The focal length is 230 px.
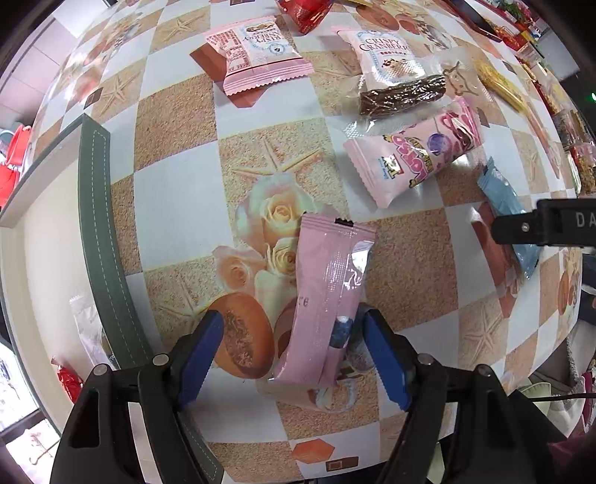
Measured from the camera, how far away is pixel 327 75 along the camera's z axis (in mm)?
118

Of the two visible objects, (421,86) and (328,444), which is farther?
(328,444)

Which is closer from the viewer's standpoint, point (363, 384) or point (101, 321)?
point (101, 321)

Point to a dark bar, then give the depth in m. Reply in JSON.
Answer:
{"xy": [402, 95], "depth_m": 0.100}

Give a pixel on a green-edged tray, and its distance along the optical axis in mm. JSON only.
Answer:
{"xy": [97, 231], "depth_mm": 98}

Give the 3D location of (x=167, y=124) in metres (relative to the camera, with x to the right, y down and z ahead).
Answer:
(-0.083, -0.086, 0.118)

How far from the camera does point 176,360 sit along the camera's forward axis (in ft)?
0.230

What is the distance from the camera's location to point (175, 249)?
0.119m

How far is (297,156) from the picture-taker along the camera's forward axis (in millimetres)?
118

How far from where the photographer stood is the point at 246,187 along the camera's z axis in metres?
0.118

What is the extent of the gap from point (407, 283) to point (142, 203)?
0.167 metres

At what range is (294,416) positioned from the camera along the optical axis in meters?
0.119

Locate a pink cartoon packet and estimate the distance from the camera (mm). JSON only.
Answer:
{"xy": [414, 156], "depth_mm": 102}

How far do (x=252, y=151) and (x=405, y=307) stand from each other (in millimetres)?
125

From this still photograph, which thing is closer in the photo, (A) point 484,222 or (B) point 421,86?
(B) point 421,86

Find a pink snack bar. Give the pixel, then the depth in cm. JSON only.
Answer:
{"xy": [328, 293], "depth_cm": 10.6}

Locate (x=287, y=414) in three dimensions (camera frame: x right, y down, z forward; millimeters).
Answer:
(-3, 102, 119)

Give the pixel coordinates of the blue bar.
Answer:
(506, 208)

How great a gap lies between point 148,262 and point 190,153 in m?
0.070

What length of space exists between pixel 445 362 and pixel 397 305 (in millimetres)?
65

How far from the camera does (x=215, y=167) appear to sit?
11.8cm

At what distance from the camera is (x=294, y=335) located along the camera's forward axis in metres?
0.107
